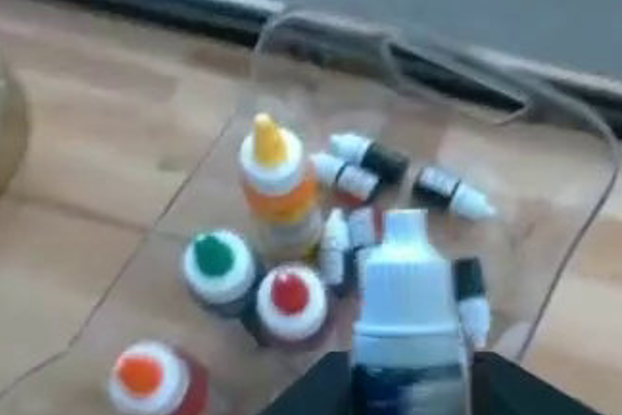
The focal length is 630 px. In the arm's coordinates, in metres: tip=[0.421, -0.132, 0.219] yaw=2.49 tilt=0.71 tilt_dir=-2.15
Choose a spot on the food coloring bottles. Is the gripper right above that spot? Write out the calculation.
Food coloring bottles: at (292, 302)
Where the gripper would land: (425, 387)
Offset right in the picture ≈ -0.047 m
Offset up in the picture ≈ 0.056 m
Picture right, in the arm's axes = (cos(yaw), sin(yaw)) = (cos(2.49), sin(2.49)) = (-0.795, 0.606)
Picture up, in the arm's axes = (-sin(yaw), cos(yaw)) = (-0.606, -0.795)
Move = offset right × picture right + offset up × picture up = -0.047 × (-0.795, 0.606) + 0.056 × (-0.606, -0.795) = (0.003, -0.073) m
Target = tip + move = (0.421, -0.132) + (0.003, -0.073) = (0.424, -0.205) m
Length of the move = √(0.003² + (-0.073)²) = 0.073 m
Lined up (within 0.02 m)? 0.073 ≥ 0.02, so no
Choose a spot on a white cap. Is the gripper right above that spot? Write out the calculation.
White cap: at (406, 283)
Where the gripper would land: (425, 387)
Offset right in the picture ≈ -0.003 m
Offset up in the picture ≈ 0.013 m
Picture right, in the arm's axes = (cos(yaw), sin(yaw)) = (cos(2.49), sin(2.49)) = (-0.795, 0.606)
Picture up, in the arm's axes = (-sin(yaw), cos(yaw)) = (-0.606, -0.795)
Move = offset right × picture right + offset up × picture up = -0.003 × (-0.795, 0.606) + 0.013 × (-0.606, -0.795) = (-0.005, -0.012) m
Target = tip + move = (0.421, -0.132) + (-0.005, -0.012) = (0.416, -0.144) m
Length of the move = √((-0.005)² + (-0.012)²) = 0.013 m
Lined up (within 0.02 m)? 0.013 < 0.02, so yes
